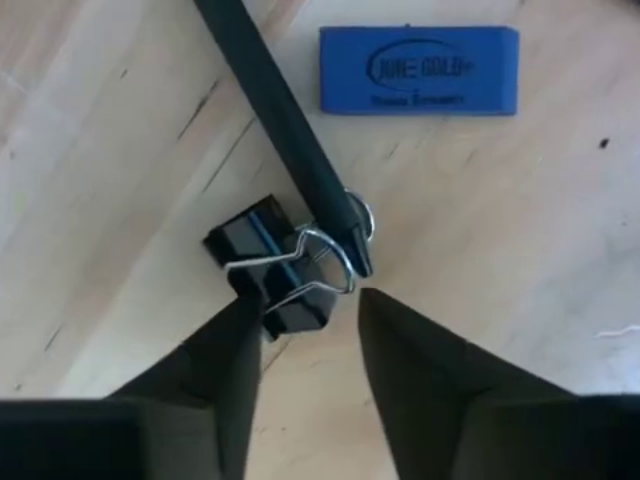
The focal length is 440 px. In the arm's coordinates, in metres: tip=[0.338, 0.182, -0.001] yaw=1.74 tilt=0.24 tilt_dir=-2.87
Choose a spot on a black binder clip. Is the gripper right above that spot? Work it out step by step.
Black binder clip: at (279, 267)
Where the gripper would land: (320, 315)
Gap right in the picture: about -0.010 m
Gap up in the picture: about 0.013 m
Picture right, in the arm's axes = (cos(yaw), sin(yaw)) = (cos(1.74), sin(1.74)) = (-0.168, 0.986)
Picture up, in the arm's axes = (-sin(yaw), cos(yaw)) = (-0.986, -0.168)
Move = gap right * picture right + gap up * picture up = -0.010 * (-0.168, 0.986) + 0.013 * (-0.986, -0.168) = (-0.011, -0.012) m
Goal = tip + move = (0.338, 0.182) + (-0.011, -0.012) = (0.327, 0.170) m
Length of the move = sqrt((-0.011)^2 + (-0.012)^2) = 0.016 m
Lined up (within 0.02 m)? 0.016 < 0.02, so yes
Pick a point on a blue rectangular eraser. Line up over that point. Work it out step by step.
Blue rectangular eraser: at (418, 70)
Where the gripper would land: (320, 315)
Gap right in the picture: about 0.022 m
Gap up in the picture: about 0.059 m
Picture right, in the arm's axes = (cos(yaw), sin(yaw)) = (cos(1.74), sin(1.74)) = (-0.168, 0.986)
Picture up, in the arm's axes = (-sin(yaw), cos(yaw)) = (-0.986, -0.168)
Move = gap right * picture right + gap up * picture up = 0.022 * (-0.168, 0.986) + 0.059 * (-0.986, -0.168) = (-0.062, 0.012) m
Goal = tip + move = (0.338, 0.182) + (-0.062, 0.012) = (0.276, 0.194) m
Length of the move = sqrt((-0.062)^2 + 0.012^2) = 0.063 m
Already lined up (within 0.02 m)? 0.063 >= 0.02, so no
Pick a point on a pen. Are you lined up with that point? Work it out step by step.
Pen: at (274, 92)
Where the gripper would land: (320, 315)
Gap right in the picture: about -0.011 m
Gap up in the picture: about 0.054 m
Picture right, in the arm's axes = (cos(yaw), sin(yaw)) = (cos(1.74), sin(1.74)) = (-0.168, 0.986)
Picture up, in the arm's axes = (-sin(yaw), cos(yaw)) = (-0.986, -0.168)
Move = gap right * picture right + gap up * picture up = -0.011 * (-0.168, 0.986) + 0.054 * (-0.986, -0.168) = (-0.051, -0.020) m
Goal = tip + move = (0.338, 0.182) + (-0.051, -0.020) = (0.287, 0.162) m
Length of the move = sqrt((-0.051)^2 + (-0.020)^2) = 0.055 m
Lined up (within 0.02 m)? 0.055 >= 0.02, so no
